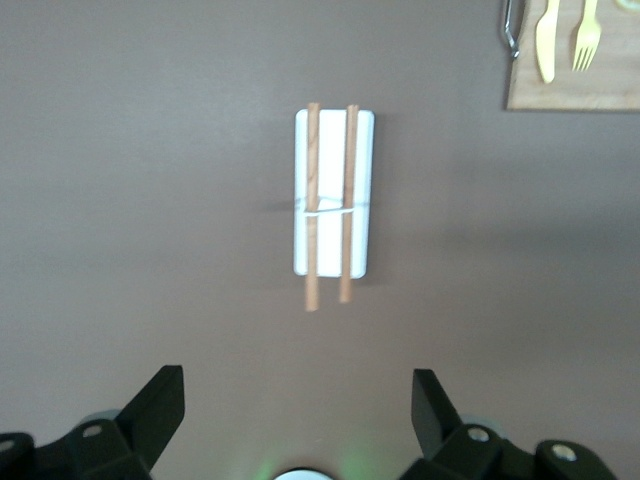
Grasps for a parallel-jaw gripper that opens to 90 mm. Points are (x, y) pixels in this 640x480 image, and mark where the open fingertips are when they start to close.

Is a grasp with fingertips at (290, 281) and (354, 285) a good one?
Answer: No

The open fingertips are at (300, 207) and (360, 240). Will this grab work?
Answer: Yes

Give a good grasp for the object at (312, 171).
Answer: [[293, 201], [363, 192]]

